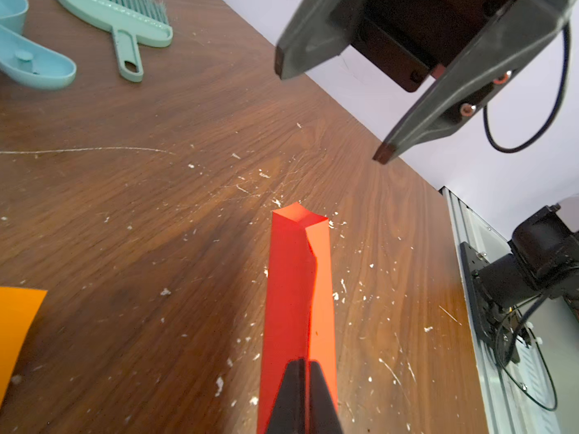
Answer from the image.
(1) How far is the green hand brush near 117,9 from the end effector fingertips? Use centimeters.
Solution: 41
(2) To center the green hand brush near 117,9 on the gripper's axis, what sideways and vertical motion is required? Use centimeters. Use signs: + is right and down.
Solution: -21, -14
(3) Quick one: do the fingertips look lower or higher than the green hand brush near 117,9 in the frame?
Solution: lower
